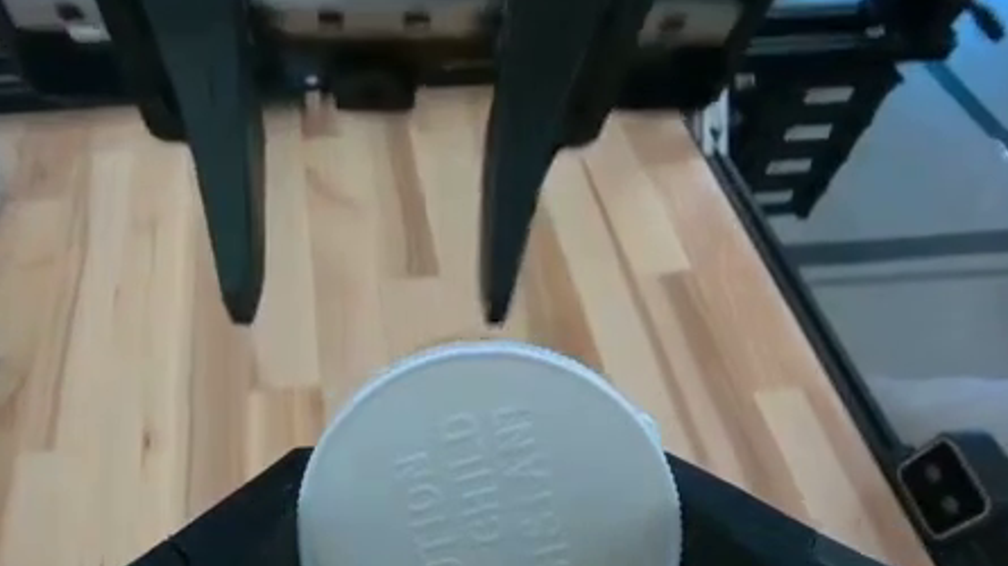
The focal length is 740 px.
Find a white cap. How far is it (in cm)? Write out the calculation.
Position in the image: (492, 515)
Opposite edges: (300, 530), (680, 530)
Span in the image = 680 - 300 = 380 px
Real span ≈ 4.4 cm
Distance = focal length * real span / span in the image = 740 * 4.4 / 380 = 8.6 cm
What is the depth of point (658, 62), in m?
0.183
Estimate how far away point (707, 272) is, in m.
0.514
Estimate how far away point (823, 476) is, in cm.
42.2
